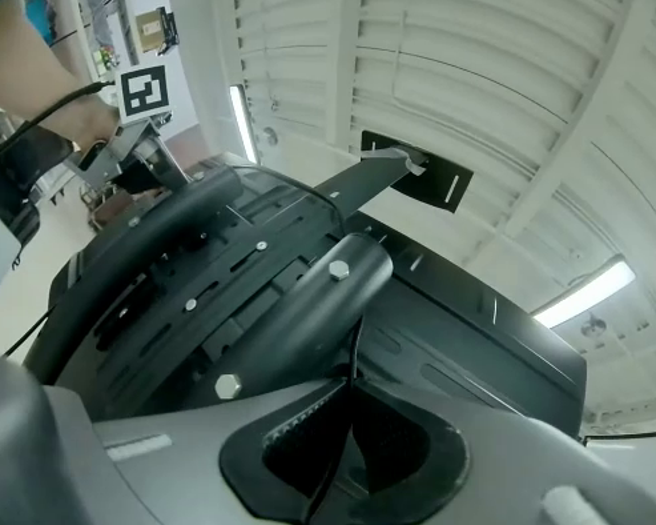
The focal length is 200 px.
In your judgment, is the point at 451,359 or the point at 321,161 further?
the point at 321,161

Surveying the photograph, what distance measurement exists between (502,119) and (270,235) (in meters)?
1.457

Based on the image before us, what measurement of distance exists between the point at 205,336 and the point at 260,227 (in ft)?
0.420

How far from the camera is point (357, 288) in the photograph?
5.01 inches

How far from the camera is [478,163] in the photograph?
1.064 metres

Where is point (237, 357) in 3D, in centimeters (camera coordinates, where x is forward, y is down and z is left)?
(10.0, 5.2, 5.1)

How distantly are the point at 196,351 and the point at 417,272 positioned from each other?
30.2 centimetres

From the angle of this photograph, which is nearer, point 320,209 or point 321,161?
point 320,209

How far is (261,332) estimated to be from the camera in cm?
10.8

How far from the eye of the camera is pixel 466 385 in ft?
0.398

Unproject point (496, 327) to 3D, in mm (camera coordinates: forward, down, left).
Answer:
(234, 95, -256)

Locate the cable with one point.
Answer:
[355, 343]

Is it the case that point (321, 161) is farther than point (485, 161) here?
Yes

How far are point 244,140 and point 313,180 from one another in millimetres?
877

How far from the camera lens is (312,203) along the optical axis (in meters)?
0.246

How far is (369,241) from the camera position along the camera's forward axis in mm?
146

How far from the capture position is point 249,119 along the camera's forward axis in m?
1.752

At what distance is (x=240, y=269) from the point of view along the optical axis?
19.1 centimetres
